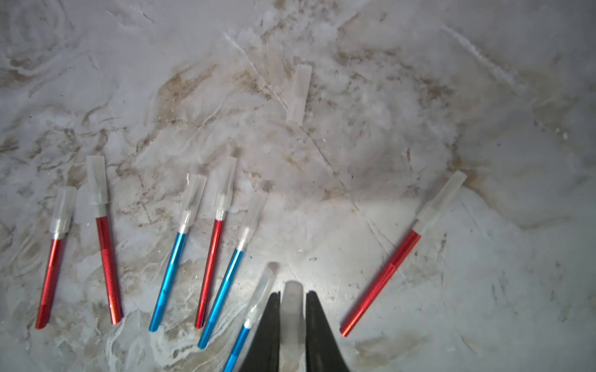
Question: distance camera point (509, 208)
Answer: Close to 14.7 cm.

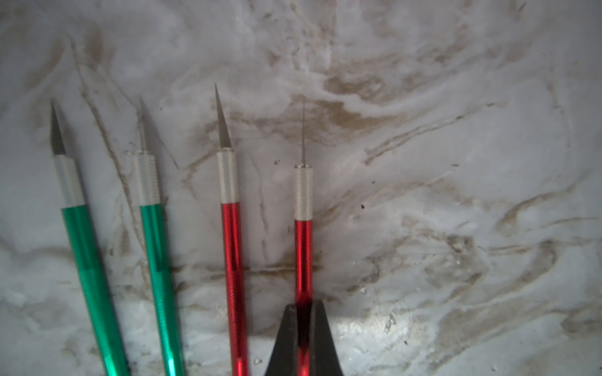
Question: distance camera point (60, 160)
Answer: Close to 8.9 cm.

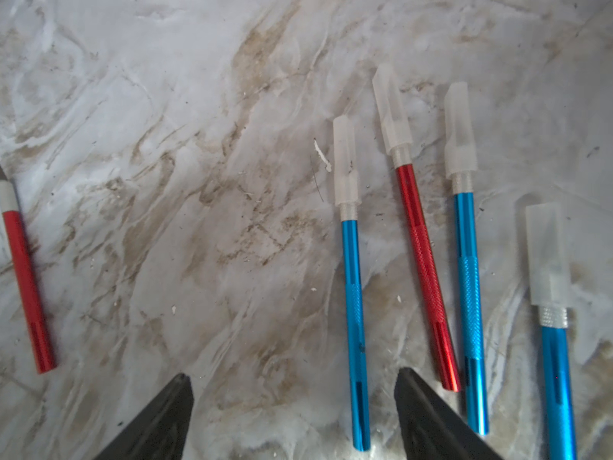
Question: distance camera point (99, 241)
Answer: Close to 14.4 cm.

